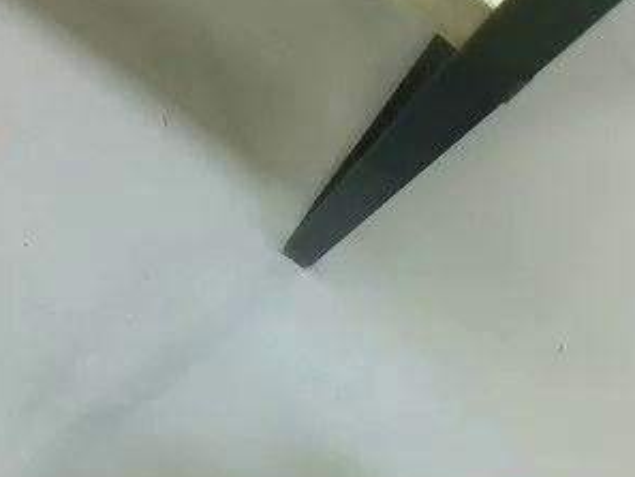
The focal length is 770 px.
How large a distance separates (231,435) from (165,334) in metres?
0.040

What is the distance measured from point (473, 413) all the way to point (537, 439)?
0.029 meters

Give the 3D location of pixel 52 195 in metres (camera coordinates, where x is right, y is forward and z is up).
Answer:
(-0.090, 0.252, 0.016)

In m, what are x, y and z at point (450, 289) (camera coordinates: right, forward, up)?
(0.048, 0.277, -0.018)

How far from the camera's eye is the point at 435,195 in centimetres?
28.4

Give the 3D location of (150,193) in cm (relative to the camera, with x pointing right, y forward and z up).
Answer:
(-5.7, 26.0, 1.6)

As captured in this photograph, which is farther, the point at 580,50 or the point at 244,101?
the point at 580,50

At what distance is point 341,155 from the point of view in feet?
0.913

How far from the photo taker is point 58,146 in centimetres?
25.6

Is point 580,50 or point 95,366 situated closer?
point 95,366

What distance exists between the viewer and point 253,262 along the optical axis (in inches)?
10.34

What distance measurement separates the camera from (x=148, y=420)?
0.797ft

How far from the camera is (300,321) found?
0.859 feet

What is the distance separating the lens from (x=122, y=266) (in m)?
0.252

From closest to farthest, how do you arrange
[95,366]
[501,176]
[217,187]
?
[95,366]
[217,187]
[501,176]

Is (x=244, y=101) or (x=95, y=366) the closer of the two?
(x=95, y=366)

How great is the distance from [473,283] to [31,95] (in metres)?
0.174

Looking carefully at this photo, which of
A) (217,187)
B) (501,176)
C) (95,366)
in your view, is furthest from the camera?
(501,176)

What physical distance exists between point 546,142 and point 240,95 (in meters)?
0.123

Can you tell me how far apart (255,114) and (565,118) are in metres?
0.129

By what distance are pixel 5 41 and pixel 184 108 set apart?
72 millimetres

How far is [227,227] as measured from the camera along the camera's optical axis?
0.263 metres

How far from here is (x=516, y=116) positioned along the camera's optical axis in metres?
0.300
